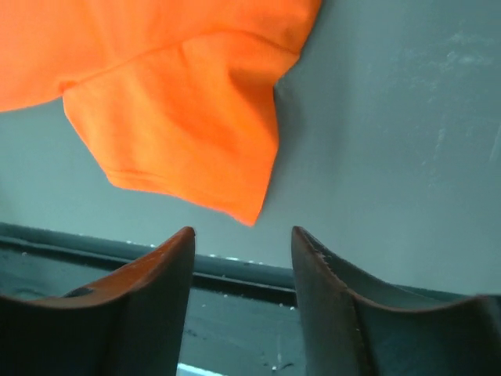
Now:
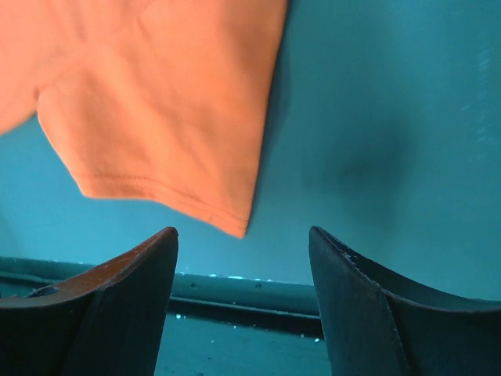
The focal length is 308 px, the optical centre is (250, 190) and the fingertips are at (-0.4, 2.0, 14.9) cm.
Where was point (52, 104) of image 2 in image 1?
[80, 101]
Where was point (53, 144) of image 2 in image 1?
[82, 137]
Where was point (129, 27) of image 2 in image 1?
[166, 52]
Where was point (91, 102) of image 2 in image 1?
[121, 107]
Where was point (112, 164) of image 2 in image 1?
[138, 162]
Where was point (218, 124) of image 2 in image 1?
[241, 144]
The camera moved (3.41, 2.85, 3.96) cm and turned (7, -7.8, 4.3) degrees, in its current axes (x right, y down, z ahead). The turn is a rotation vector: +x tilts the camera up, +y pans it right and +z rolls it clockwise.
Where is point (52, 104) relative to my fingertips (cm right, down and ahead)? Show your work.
Match in image 1: (80, 101)
Lens distortion: small
Corrected for the turn = (80, 101) rotated by (-7, 7.8, -4.3) degrees = (130, 155)
Parallax in x = 130 − 52 = 78 px
Pixels from centre = 130 − 250 = -120 px
Depth = (focal length × move right − pixels from centre × move ahead) / parallax = (308 × 3.41 − (-120) × 3.96) / 78 = (1050.28 − (-475.2)) / 78 = 1525.48 / 78 = 19.6 cm
Right of the camera ≈ -12.9 cm
Down from the camera ≈ -5.5 cm
Offset = (right, down, depth) − fingertips = (-12.9, -5.5, 19.6) − (-0.4, 2.0, 14.9) = (-12.5, -7.5, 4.7) cm
Between the fingers? no
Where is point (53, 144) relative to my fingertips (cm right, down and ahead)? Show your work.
Match in image 1: (82, 137)
Lens distortion: small
Corrected for the turn = (82, 137) rotated by (-7, 7.8, -4.3) degrees = (133, 187)
Parallax in x = 133 − 53 = 80 px
Pixels from centre = 133 − 250 = -117 px
Depth = (focal length × move right − pixels from centre × move ahead) / parallax = (308 × 3.41 − (-117) × 3.96) / 80 = (1050.28 − (-463.32)) / 80 = 1513.6 / 80 = 18.9 cm
Right of the camera = (x − centre x) × depth / focal length = (53 − 250) × 18.9 / 308 = -12.1 cm
Down from the camera = (y − centre y) × depth / focal length = (144 − 190) × 18.9 / 308 = -2.8 cm
Offset = (right, down, depth) − fingertips = (-12.1, -2.8, 18.9) − (-0.4, 2.0, 14.9) = (-11.7, -4.8, 4.0) cm
Between the fingers? no
